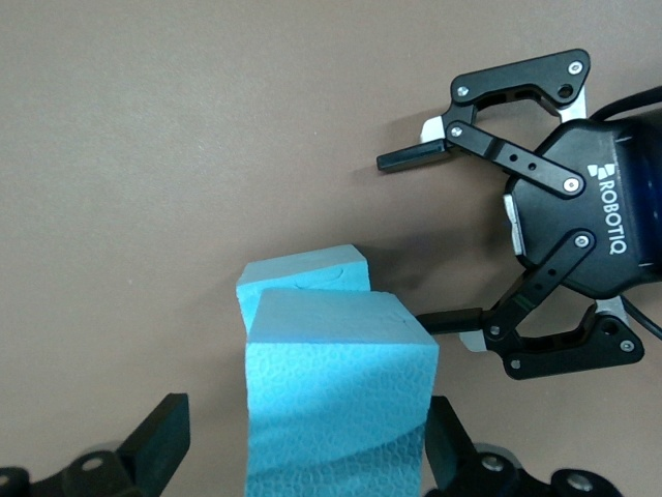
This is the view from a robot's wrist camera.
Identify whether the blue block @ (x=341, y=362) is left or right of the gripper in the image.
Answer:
Right.
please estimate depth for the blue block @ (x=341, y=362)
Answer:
0.125 metres.
